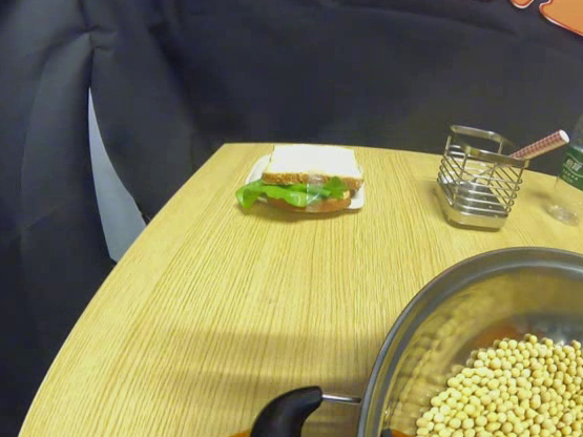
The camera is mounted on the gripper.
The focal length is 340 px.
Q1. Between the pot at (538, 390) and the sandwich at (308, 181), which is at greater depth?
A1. sandwich

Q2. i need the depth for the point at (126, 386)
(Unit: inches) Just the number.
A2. 6.8

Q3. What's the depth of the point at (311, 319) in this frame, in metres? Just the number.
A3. 0.222

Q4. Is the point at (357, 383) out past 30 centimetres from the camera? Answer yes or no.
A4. no

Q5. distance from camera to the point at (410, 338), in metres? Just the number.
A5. 0.125

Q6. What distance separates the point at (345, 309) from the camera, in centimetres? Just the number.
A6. 23.0

